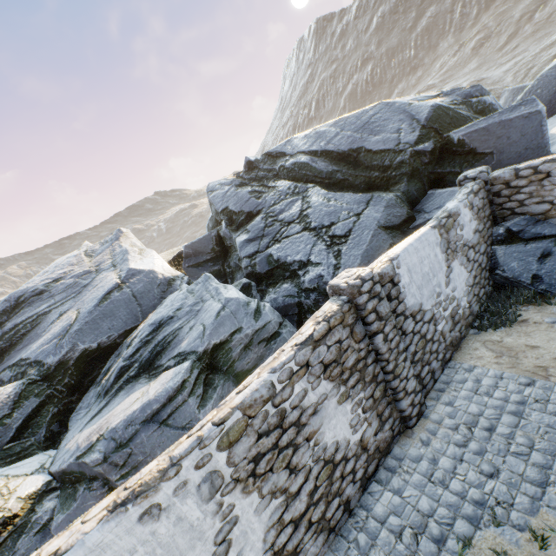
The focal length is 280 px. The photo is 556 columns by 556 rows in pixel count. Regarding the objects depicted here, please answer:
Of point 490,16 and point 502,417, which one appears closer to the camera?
point 502,417

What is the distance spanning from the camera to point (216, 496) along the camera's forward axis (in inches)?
130

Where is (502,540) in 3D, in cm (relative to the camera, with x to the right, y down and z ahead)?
(286, 335, 354)

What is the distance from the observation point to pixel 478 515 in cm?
386

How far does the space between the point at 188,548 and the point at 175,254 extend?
1526 centimetres

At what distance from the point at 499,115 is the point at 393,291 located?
26.9ft

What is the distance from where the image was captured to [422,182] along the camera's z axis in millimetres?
10141

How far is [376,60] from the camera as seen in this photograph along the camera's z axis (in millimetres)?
66500

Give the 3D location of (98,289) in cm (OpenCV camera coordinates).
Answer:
(-763, 50, 1183)

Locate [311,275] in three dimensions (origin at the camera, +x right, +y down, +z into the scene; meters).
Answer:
(1.07, -0.07, 8.87)

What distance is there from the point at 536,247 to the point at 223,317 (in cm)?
847

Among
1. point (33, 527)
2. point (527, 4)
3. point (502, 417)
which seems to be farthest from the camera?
point (527, 4)

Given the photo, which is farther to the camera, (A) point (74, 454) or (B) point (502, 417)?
(A) point (74, 454)

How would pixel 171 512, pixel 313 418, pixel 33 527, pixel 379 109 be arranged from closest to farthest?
1. pixel 171 512
2. pixel 313 418
3. pixel 33 527
4. pixel 379 109

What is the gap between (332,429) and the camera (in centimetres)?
437

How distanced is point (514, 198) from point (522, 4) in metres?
61.9

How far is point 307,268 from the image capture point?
9.12 m

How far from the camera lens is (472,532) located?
12.2 feet

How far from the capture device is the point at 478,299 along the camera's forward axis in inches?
288

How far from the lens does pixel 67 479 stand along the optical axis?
258 inches

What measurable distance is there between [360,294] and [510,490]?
134 inches

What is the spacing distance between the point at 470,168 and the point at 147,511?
39.5 feet

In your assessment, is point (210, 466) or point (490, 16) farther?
point (490, 16)
